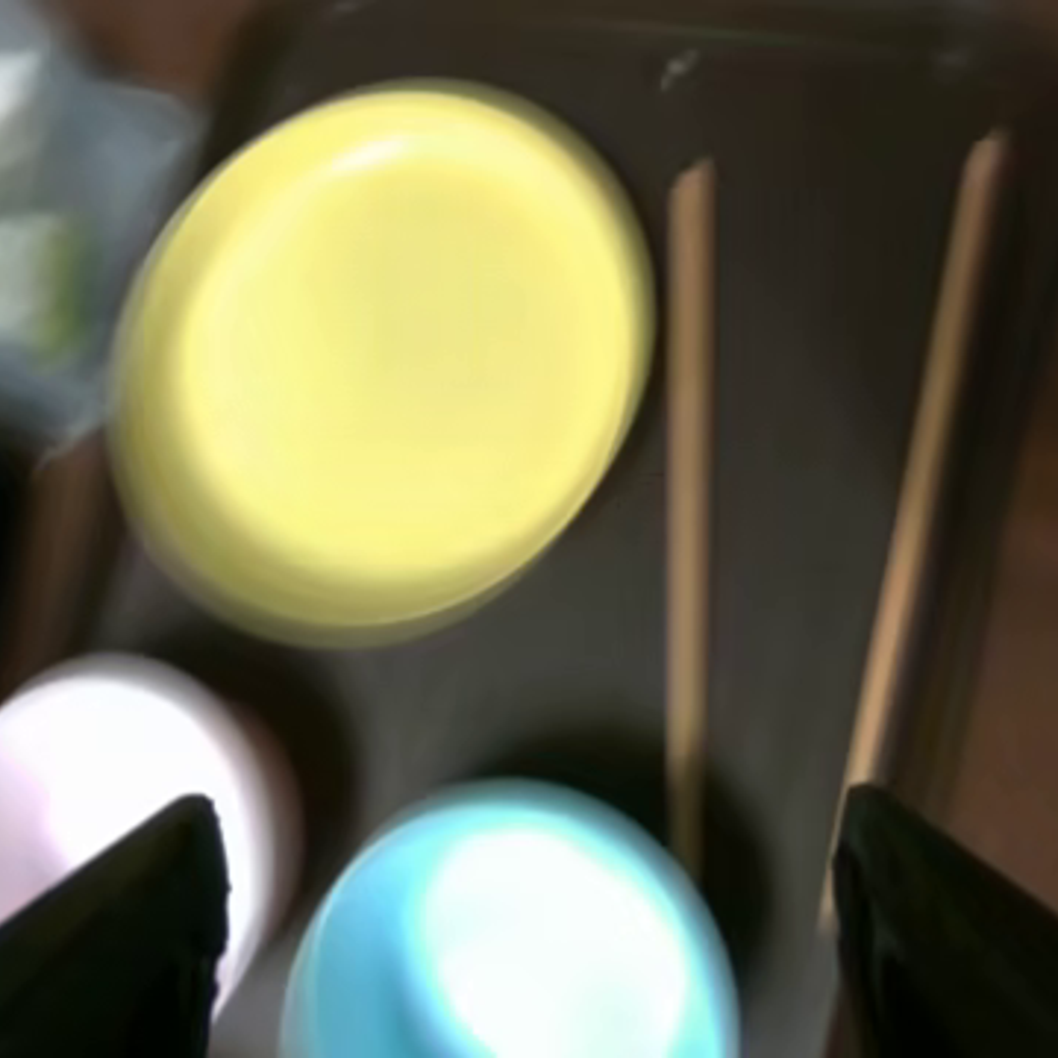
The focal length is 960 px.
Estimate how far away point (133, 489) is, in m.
0.354
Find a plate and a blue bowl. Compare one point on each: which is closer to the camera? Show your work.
Plate: pixel (380, 354), depth ≈ 33.6 cm
Blue bowl: pixel (506, 941), depth ≈ 29.3 cm
Compare the depths: 29.3 < 33.6
Closer to the camera: blue bowl
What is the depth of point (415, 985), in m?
0.296
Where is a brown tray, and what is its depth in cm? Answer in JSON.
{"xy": [797, 442], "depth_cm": 29.9}
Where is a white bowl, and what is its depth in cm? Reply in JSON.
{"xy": [98, 809], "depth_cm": 32.8}
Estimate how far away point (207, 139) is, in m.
0.364
